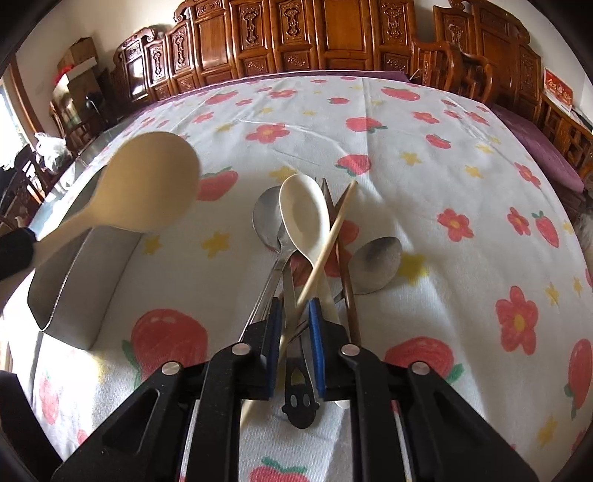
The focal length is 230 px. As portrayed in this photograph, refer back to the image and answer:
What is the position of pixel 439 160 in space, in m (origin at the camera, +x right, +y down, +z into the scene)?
(0.160, -0.100, 0.202)

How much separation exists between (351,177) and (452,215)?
98mm

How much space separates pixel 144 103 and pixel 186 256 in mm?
1741

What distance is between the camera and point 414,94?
325mm

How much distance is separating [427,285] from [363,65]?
44.28 inches

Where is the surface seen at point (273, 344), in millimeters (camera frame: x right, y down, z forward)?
(-8, 37, 85)

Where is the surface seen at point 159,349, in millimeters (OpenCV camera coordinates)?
(-97, 71, 131)

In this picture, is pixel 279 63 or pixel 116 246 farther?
pixel 279 63

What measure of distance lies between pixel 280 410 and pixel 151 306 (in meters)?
0.124

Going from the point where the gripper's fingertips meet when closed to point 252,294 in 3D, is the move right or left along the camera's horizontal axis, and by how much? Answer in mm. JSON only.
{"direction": "left", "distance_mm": 29}

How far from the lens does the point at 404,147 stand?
8.63 inches

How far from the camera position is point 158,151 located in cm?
9.6

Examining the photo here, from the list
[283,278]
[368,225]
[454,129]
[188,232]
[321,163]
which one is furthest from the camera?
[454,129]

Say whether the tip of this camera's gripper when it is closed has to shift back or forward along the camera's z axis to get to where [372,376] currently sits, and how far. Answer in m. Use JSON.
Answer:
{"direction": "back", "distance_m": 0.066}

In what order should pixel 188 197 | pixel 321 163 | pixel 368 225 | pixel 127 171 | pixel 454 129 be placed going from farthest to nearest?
pixel 454 129
pixel 321 163
pixel 368 225
pixel 188 197
pixel 127 171

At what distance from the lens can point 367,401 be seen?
53 mm

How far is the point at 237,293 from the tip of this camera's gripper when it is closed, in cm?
4.6

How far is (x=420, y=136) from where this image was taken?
23.1cm

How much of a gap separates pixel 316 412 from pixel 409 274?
0.104m

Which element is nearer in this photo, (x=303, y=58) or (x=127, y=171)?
(x=127, y=171)

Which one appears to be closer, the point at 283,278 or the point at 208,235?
the point at 283,278

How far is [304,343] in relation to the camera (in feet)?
0.394

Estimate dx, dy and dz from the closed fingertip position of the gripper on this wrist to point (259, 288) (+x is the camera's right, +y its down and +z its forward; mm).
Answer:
(-24, -11, 20)

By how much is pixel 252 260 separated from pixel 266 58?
121.0cm

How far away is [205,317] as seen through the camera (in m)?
0.142

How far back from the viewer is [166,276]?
165mm

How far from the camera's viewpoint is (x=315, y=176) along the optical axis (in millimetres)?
204
